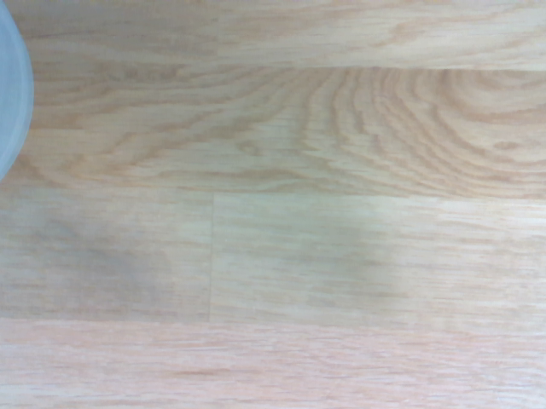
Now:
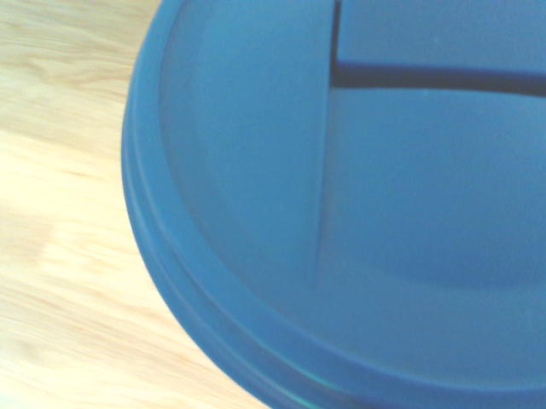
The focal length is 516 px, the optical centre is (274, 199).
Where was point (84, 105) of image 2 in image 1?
[165, 213]
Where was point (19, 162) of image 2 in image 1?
[75, 370]
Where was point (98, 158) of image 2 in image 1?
[236, 319]
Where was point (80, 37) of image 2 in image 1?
[102, 64]
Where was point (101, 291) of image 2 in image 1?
out of view
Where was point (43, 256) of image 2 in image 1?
out of view
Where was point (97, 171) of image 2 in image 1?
[245, 348]
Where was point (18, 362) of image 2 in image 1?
out of view
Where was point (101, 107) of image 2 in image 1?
[205, 209]
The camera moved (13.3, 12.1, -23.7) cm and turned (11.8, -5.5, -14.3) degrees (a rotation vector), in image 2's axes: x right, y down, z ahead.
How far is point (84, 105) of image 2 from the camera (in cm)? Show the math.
Same point in image 1: (165, 213)
Lens distortion: small
With the camera's turn undone = (165, 213) rotated by (-11.8, 5.5, 14.3) degrees = (200, 298)
Shift in y = 298 - 105 = 193 px
Pixels from centre = 298 - 199 = 99 px
Depth = (focal length × move down - pixels from centre × move ahead) / shift = (516 × 12.1 - 99 × (-23.7)) / 193 = (6243.6 - (-2346.3)) / 193 = 8589.9 / 193 = 44.5 cm
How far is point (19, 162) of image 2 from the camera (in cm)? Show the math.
Same point in image 1: (75, 370)
Lens distortion: small
With the camera's turn undone = (75, 370) rotated by (-11.8, 5.5, 14.3) degrees = (65, 435)
Shift in y = 435 - 162 = 273 px
Pixels from centre = 435 - 199 = 236 px
Depth = (focal length × move down - pixels from centre × move ahead) / shift = (516 × 12.1 - 236 × (-23.7)) / 273 = (6243.6 - (-5593.2)) / 273 = 11836.8 / 273 = 43.4 cm
